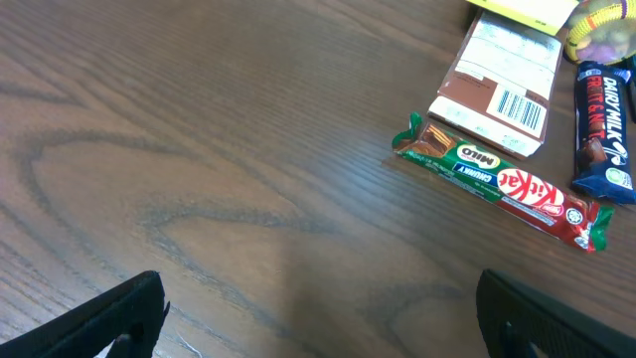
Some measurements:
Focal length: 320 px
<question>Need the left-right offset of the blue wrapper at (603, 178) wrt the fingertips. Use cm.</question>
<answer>right 18.7</answer>
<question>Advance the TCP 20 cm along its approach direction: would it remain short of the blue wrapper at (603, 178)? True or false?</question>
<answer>false</answer>
